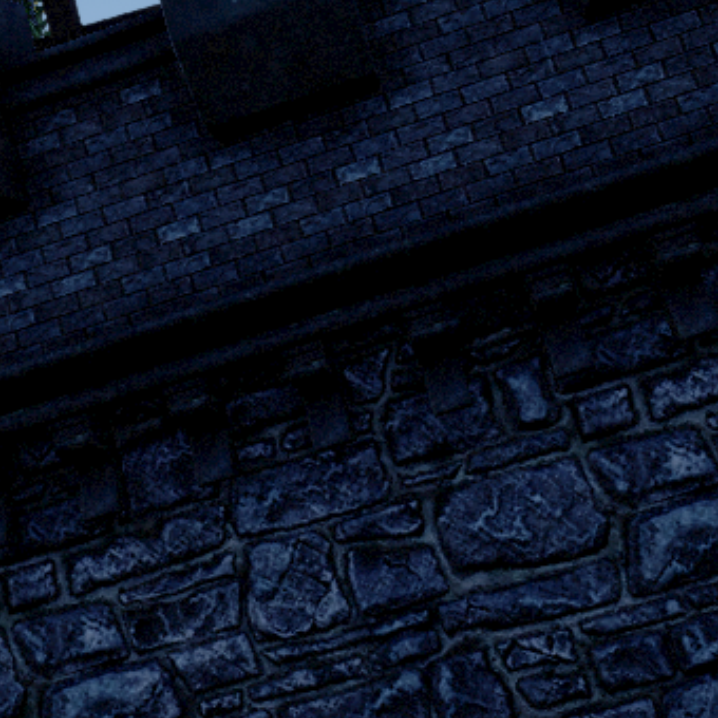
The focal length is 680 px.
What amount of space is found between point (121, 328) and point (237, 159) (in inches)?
63.7

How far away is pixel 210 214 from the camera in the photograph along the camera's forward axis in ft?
17.7

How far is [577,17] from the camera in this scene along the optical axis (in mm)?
4971

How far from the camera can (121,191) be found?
554cm

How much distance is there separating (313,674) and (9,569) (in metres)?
2.75

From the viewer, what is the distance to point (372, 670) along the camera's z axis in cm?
550

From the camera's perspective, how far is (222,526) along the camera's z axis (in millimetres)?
5773

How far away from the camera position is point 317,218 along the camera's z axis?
17.2 ft

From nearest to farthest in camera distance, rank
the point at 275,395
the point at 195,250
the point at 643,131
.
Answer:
the point at 643,131
the point at 195,250
the point at 275,395

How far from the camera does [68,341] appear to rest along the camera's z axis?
555 centimetres

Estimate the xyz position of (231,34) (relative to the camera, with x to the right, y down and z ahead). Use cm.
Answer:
(-92, -239, 494)

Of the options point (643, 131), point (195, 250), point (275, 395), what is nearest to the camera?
point (643, 131)

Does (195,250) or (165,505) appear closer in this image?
(195,250)

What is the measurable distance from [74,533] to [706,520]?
5.17m

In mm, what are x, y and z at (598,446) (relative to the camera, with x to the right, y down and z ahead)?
(1918, 686, 5276)

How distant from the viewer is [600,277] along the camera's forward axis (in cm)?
533

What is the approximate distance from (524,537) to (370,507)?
1.26m

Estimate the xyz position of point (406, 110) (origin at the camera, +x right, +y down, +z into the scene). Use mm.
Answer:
(381, -1943, 5169)

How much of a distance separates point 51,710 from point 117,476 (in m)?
2.01

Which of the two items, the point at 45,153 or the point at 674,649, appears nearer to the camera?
the point at 674,649

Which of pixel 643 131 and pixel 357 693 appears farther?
pixel 357 693

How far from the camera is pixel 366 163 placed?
5203 mm

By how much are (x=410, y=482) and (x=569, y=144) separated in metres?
2.92
